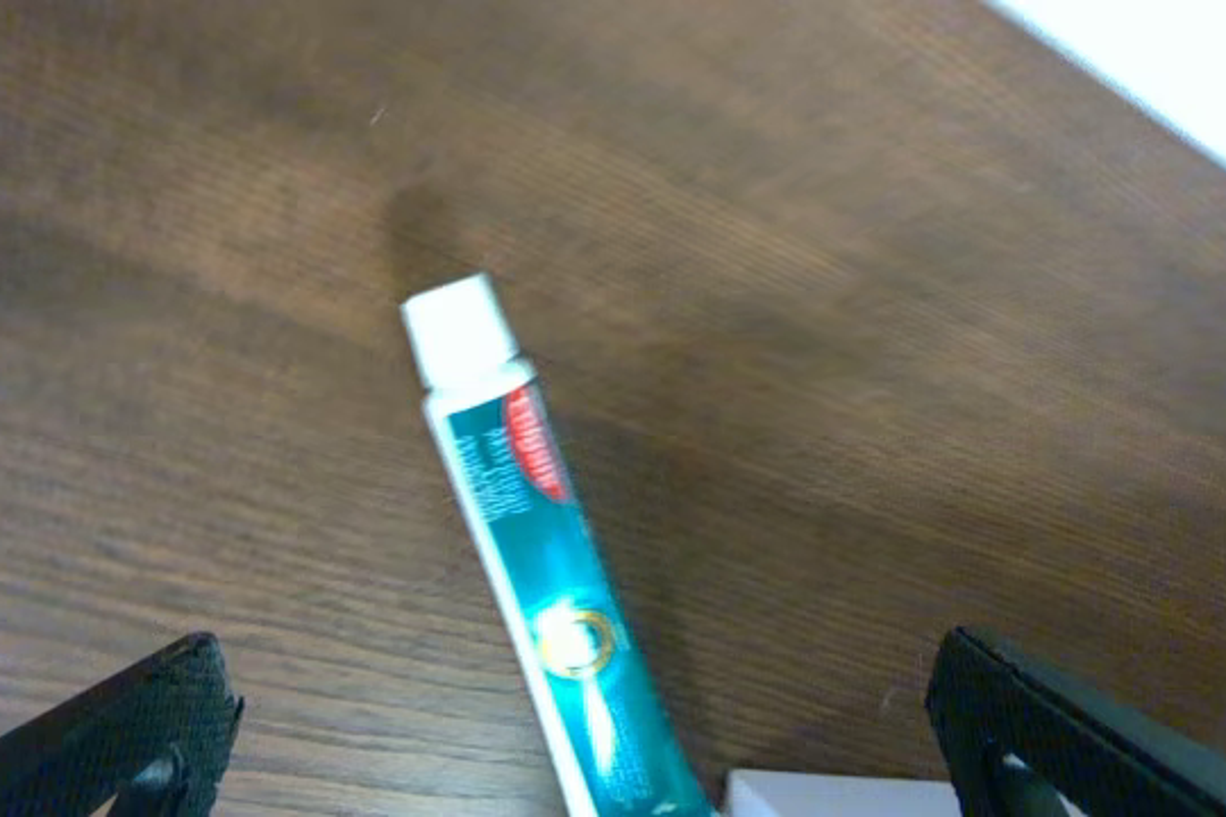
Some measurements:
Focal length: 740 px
I need the 3D location of the toothpaste tube in the camera's coordinate frame (x right, y down, z forward). What is it in cm?
[0.6, 7.7, 16.0]

